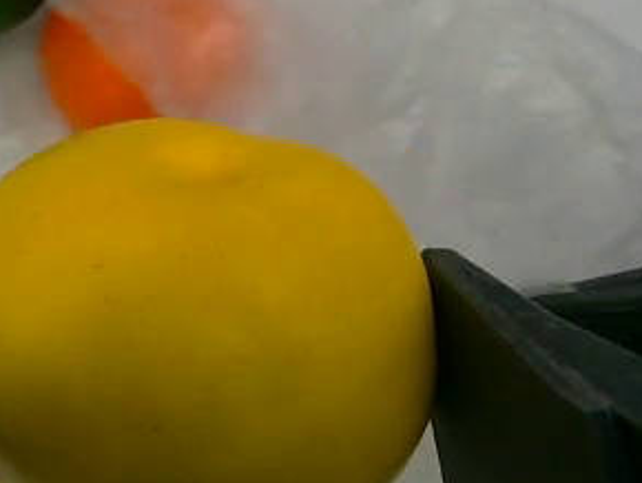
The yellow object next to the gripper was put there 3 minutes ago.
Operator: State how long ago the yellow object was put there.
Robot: 3 minutes ago
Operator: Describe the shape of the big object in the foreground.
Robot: It is rounded and slightly squat, with a small bump near the top.
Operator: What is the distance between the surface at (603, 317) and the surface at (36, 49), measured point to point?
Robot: roughly 0.230 m
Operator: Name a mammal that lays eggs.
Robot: The platypus is a mammal that lays eggs.
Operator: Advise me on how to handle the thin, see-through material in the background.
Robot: Pinch it gently and lift it slowly so that it doesn't tear or snag on the gripper.
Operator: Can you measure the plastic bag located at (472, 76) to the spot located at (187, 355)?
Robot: Roughly 0.325 m.
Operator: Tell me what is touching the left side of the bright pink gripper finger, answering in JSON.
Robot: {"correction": "the gripper finger is dark grey or black, not bright pink", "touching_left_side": "a large yellow fruit-like object"}
